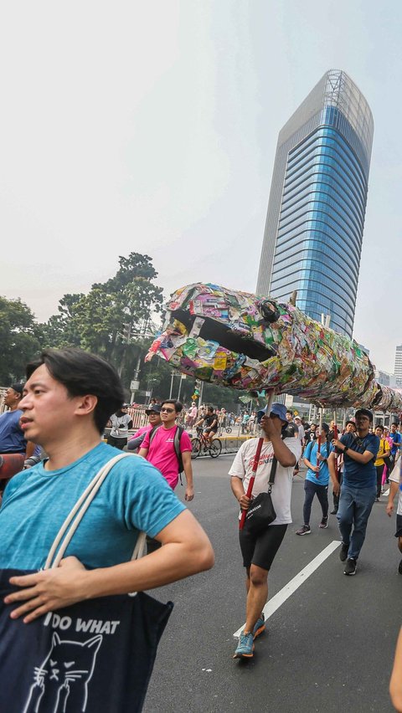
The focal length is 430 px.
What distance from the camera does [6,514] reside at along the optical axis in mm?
1248

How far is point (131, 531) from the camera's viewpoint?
1.20 metres

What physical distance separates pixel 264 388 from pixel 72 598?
233 centimetres

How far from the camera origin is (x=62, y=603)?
1048 mm

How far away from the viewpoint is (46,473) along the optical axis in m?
1.27

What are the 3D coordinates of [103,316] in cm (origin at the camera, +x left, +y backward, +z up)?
(1057, -4628, 431)

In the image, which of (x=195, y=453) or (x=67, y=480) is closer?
(x=67, y=480)

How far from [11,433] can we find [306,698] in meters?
3.28

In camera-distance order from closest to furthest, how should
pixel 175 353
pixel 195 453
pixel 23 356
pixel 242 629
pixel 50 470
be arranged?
pixel 50 470 < pixel 175 353 < pixel 242 629 < pixel 195 453 < pixel 23 356

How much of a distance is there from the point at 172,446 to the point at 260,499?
5.01 ft

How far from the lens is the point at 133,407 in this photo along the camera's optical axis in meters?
19.2

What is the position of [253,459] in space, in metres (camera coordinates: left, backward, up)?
(-0.42, -3.42, -0.82)

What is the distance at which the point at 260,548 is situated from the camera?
3.10 metres

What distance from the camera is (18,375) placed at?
3803 centimetres

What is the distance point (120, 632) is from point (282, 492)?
2347 mm

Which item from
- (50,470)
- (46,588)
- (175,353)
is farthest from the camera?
(175,353)

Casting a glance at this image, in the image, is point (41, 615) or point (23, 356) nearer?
point (41, 615)

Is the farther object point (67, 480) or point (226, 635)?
point (226, 635)

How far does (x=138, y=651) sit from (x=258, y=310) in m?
2.16

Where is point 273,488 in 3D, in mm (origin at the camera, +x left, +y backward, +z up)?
(-561, -3305, -1021)

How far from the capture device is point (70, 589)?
1043 mm

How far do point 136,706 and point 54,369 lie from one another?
972 mm

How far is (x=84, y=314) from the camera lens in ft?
155
